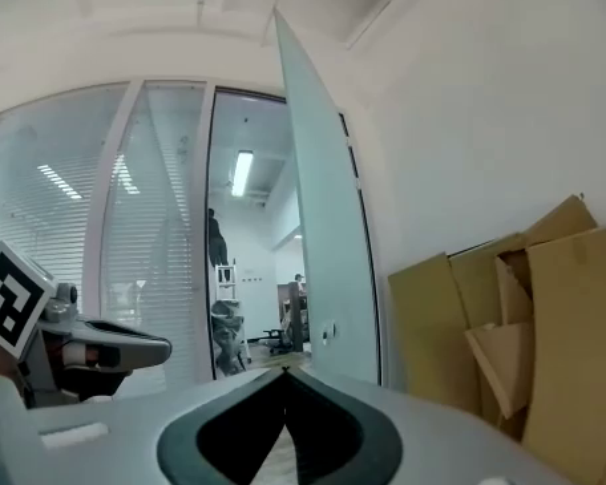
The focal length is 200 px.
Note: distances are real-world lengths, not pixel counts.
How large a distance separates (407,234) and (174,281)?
1137 mm

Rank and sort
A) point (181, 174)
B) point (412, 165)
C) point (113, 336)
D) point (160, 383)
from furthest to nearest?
point (412, 165) > point (181, 174) > point (160, 383) > point (113, 336)

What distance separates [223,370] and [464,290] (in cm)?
177.3

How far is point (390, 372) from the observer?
91.1 cm

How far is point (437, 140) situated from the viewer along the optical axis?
0.910 m

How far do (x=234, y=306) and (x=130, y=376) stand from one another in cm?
127.7

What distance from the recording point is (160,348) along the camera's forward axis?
15.1 centimetres

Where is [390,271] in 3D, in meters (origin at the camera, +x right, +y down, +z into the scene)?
(0.481, 0.153, 1.056)

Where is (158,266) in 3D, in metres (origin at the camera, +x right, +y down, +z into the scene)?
(-0.534, 0.077, 0.638)

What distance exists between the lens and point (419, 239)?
0.980 meters

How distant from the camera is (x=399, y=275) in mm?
874

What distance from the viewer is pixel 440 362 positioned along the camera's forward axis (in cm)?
61.4

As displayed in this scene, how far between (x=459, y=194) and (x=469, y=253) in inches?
12.53

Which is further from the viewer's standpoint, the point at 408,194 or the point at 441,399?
the point at 408,194

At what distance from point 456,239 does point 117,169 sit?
1495 mm

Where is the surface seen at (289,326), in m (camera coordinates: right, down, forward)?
(-0.216, 1.333, 3.010)

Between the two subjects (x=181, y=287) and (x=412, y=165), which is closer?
(x=181, y=287)

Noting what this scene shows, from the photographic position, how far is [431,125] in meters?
0.943

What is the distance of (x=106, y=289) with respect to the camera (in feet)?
1.740

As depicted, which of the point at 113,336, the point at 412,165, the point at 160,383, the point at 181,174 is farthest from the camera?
the point at 412,165

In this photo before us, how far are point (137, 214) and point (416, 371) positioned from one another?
4.243ft

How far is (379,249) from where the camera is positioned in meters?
1.067

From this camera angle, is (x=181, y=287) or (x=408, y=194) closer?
(x=181, y=287)
